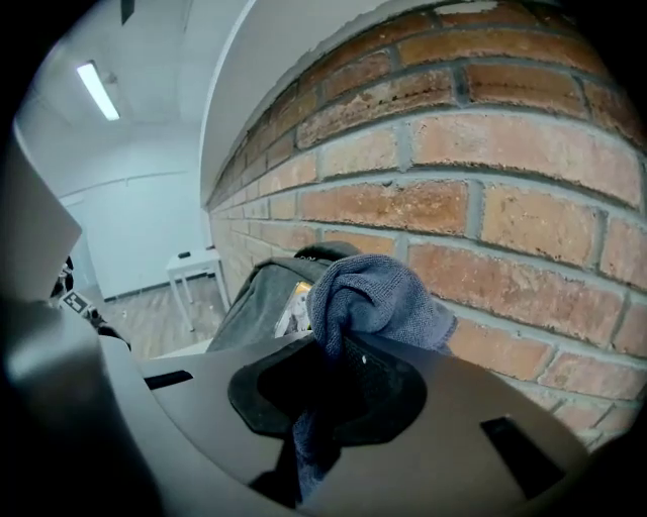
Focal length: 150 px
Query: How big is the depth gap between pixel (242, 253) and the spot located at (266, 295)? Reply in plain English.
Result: Approximately 42.0 cm.
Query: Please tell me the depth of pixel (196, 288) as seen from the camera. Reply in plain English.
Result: 220.6 cm.
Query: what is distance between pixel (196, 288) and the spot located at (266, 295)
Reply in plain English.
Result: ~311.9 cm
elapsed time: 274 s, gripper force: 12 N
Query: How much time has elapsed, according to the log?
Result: The elapsed time is 274 seconds.
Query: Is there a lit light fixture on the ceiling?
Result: Yes, a lit light fixture is on the ceiling.
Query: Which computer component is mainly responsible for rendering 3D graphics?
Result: The graphics card (GPU)
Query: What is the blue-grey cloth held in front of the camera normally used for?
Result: Wiping or drying things
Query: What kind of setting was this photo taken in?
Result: An indoor room
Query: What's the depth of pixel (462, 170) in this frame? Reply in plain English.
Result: About 9.0 cm.
